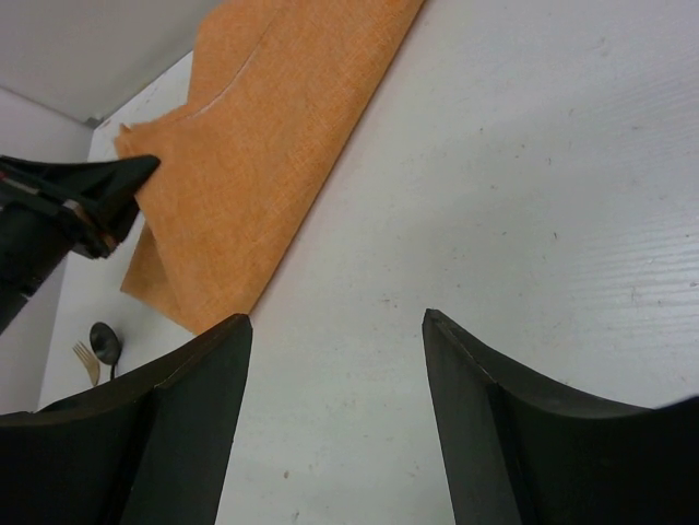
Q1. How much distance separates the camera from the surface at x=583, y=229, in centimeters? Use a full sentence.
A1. In camera coordinates, the surface at x=583, y=229 has a depth of 22.2cm.

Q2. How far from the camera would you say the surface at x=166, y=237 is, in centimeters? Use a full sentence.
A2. The range from the camera to the surface at x=166, y=237 is 39.6cm.

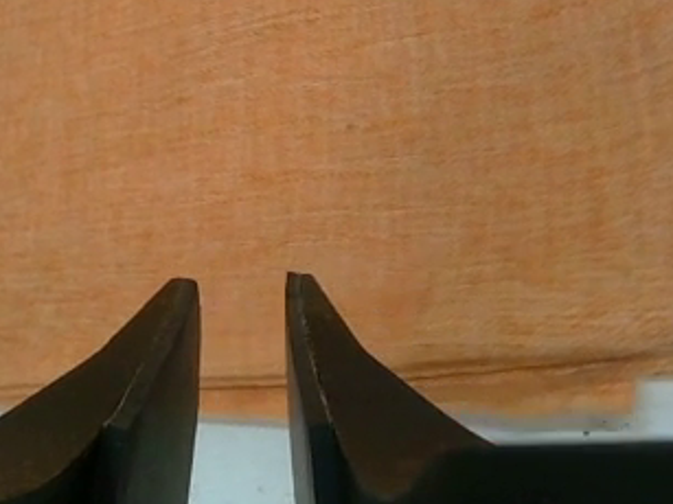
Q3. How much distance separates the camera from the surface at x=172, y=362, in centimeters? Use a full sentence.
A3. In camera coordinates, the surface at x=172, y=362 has a depth of 12.2cm.

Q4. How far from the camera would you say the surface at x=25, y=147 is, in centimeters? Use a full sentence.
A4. The range from the camera to the surface at x=25, y=147 is 34.0cm.

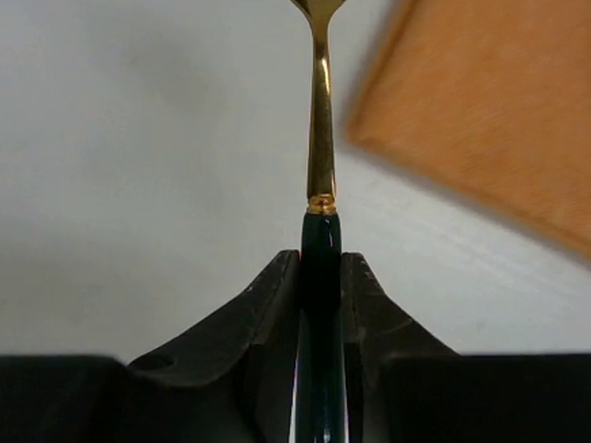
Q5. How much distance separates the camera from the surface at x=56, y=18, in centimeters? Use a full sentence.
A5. In camera coordinates, the surface at x=56, y=18 has a depth of 25.1cm.

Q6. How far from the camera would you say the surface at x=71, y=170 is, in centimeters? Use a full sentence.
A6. The range from the camera to the surface at x=71, y=170 is 25.1cm.

